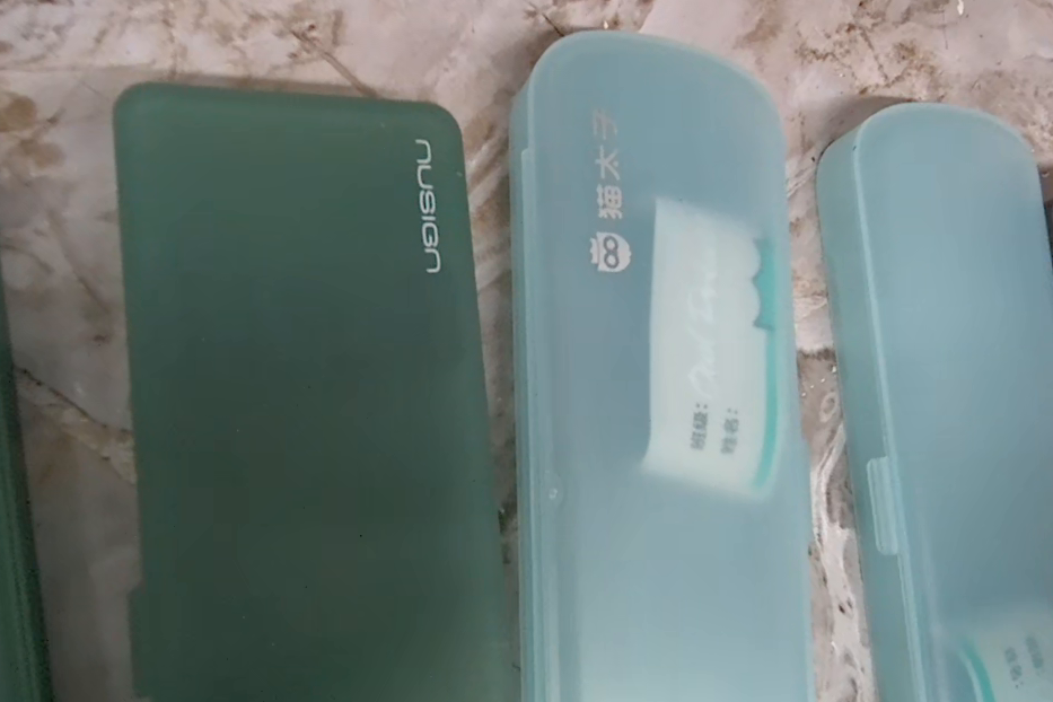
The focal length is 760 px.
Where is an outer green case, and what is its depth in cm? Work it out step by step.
Location: (324, 643)
Endpoints: (135, 601), (503, 571)
Span in the image = sqrt((503 - 135)^2 + (601 - 571)^2) = 369 px
Actual span ≈ 6.8 cm
Depth = focal length * actual span / span in the image = 760 * 6.8 / 369 = 14.0 cm
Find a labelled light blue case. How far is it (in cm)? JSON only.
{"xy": [956, 389], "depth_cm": 21.8}
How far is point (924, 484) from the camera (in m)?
0.211
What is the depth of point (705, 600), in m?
0.182
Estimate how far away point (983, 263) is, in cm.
22.6
